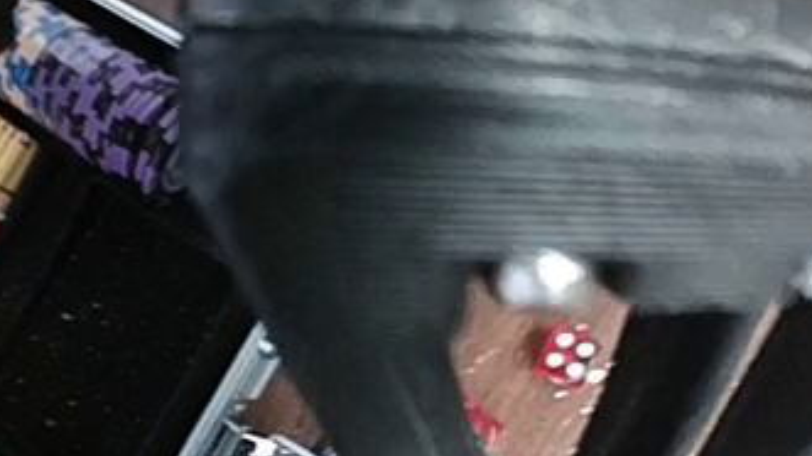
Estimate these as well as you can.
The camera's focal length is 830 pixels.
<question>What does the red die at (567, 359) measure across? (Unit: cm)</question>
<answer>2.0 cm</answer>
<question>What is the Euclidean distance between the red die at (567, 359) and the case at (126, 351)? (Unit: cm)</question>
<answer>14.9 cm</answer>
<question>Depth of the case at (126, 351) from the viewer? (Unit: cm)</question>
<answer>25.7 cm</answer>
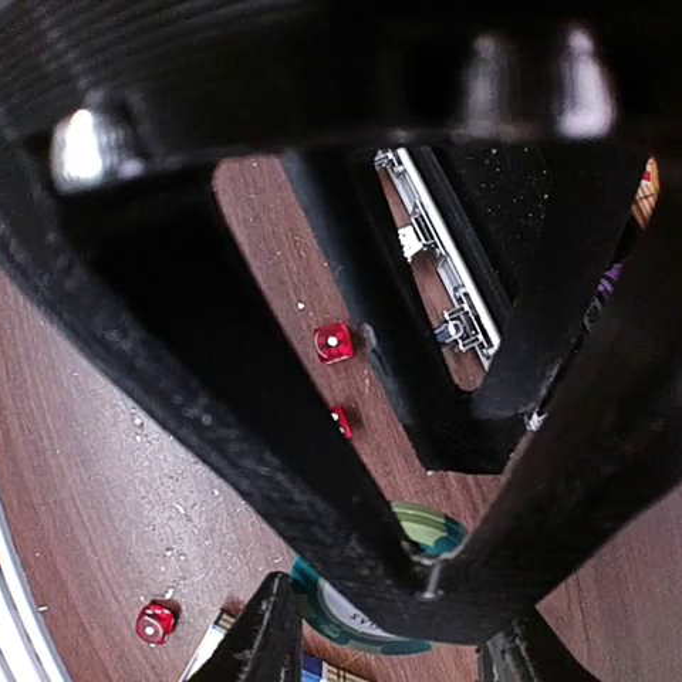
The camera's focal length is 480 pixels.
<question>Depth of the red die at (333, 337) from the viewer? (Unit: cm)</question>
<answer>21.6 cm</answer>
